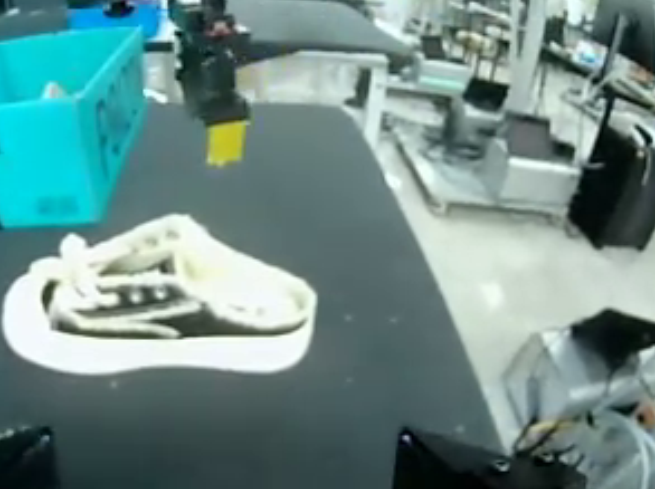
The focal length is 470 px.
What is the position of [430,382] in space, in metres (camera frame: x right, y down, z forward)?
(0.091, 0.115, 0.386)

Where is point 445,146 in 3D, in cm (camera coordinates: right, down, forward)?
(64.3, -51.8, 243.5)

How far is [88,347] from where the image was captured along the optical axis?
1.066 feet

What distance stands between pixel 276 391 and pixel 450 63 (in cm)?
323.6

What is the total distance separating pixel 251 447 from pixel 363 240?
0.931ft

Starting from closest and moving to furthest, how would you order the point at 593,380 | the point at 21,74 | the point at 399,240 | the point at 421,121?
the point at 399,240 < the point at 21,74 < the point at 593,380 < the point at 421,121

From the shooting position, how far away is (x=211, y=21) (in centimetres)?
25.4

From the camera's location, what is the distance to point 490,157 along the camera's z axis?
2.07m

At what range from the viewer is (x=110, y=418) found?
308mm

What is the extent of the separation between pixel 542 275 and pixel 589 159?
2.315 feet

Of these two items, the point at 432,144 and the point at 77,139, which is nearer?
the point at 77,139

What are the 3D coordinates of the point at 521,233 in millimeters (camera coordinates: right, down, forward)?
(890, -59, 2024)

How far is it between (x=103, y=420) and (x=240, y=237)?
256mm

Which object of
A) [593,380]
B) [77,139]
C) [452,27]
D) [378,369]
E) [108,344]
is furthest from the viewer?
[452,27]

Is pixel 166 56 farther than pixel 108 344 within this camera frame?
Yes

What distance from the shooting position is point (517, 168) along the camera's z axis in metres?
1.93

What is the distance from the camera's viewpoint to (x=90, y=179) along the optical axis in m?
0.46

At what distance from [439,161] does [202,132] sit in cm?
173.8

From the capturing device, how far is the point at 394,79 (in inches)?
126.64

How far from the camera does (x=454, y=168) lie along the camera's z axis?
7.332 ft

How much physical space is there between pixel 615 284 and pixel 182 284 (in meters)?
2.09

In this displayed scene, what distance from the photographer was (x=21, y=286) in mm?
332

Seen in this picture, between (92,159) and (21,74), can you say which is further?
(21,74)
